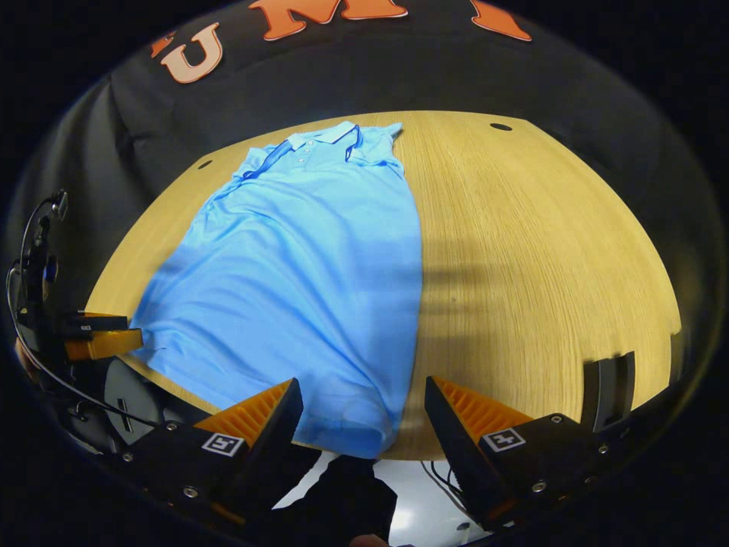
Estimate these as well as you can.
In camera coordinates, the spot at pixel <359, 308> has a depth of 0.176m.
From the lens, the spot at pixel <487, 321> is about 0.157m away.
The camera is separated from the spot at pixel <203, 354> by 0.165m.
